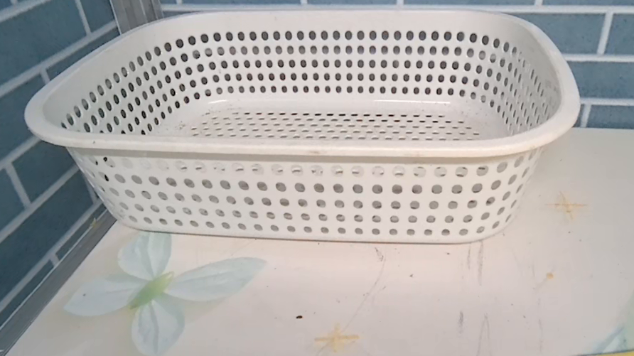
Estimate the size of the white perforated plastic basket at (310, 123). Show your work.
Actual span ≈ 32.0 cm
Edge pixels: (26, 119), (568, 128)
Span in pixels = sqrt((568 - 26)^2 + (128 - 119)^2) = 542 px
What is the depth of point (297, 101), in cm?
47.1
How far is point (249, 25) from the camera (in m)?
0.448
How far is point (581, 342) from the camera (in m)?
0.255
